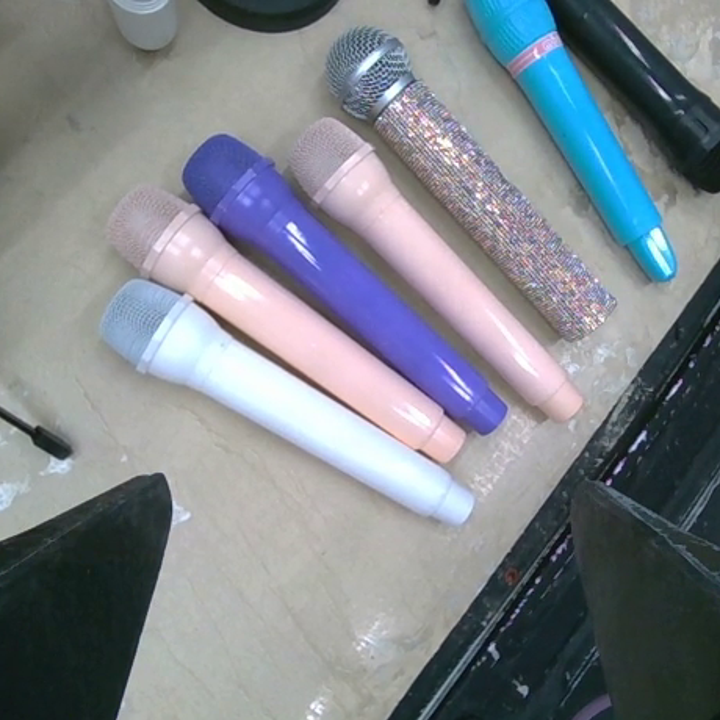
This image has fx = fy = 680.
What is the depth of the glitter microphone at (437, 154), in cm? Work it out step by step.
True span ≈ 22.8 cm
Edges: (340, 38), (588, 333)
Span in the image = √((588 - 340)² + (333 - 38)²) = 385 px
Depth = focal length × true span / span in the image = 680 × 22.8 / 385 = 40.3 cm
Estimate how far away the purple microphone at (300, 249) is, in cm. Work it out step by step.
True span ≈ 23.0 cm
Edges: (199, 148), (483, 432)
Span in the image = √((483 - 199)² + (432 - 148)²) = 402 px
Depth = focal length × true span / span in the image = 680 × 23.0 / 402 = 38.9 cm
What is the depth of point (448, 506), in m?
0.398
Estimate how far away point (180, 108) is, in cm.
40.5
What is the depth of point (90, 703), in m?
0.108
